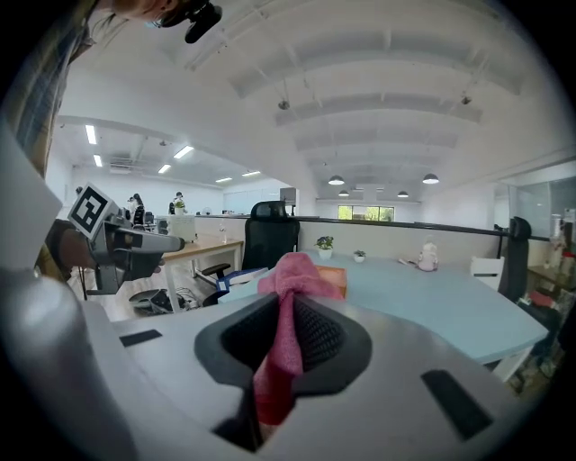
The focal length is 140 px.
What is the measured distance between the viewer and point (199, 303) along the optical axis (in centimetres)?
126.7

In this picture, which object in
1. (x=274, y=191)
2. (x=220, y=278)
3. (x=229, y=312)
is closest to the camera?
(x=229, y=312)

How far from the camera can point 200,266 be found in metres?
1.857

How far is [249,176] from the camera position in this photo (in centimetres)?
562.6

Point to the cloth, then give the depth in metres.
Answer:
[288, 311], 0.100 metres

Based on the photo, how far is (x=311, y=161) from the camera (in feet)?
16.273

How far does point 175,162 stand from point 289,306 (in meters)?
5.871

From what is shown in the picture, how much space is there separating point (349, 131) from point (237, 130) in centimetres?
300.8

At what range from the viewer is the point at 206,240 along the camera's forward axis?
1.268 m

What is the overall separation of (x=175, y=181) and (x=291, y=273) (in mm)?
6362

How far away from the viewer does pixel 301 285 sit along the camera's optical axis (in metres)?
0.103

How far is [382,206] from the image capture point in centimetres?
499.5

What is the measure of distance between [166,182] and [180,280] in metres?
4.520

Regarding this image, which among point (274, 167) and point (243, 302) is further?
point (274, 167)

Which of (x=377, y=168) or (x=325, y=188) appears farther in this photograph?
(x=325, y=188)

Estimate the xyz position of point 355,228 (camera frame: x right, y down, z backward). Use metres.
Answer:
(0.472, 0.012, -0.912)

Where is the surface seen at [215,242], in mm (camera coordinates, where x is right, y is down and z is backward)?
(-719, 156, -1216)

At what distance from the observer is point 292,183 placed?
16.293 feet
